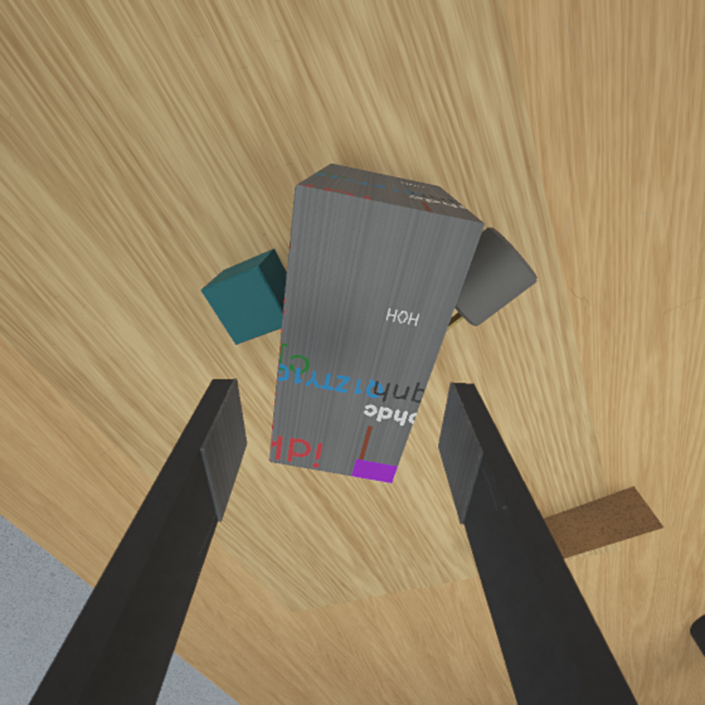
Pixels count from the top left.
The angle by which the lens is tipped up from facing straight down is 31 deg.
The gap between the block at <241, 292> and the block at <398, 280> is 0.5 centimeters.
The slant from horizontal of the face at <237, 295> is 0 deg.
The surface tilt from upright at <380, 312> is 90 deg.
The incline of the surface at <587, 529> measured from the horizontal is 90 deg.
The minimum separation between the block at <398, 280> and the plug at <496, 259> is 0.5 centimeters.
